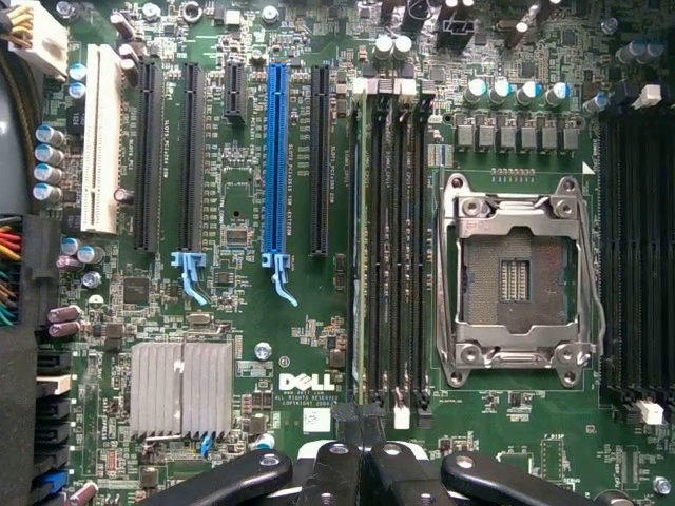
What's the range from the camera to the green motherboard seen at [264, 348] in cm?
20.1 centimeters

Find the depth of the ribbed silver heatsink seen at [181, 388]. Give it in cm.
19.3 centimeters

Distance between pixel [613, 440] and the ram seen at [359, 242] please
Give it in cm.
16.1 centimeters

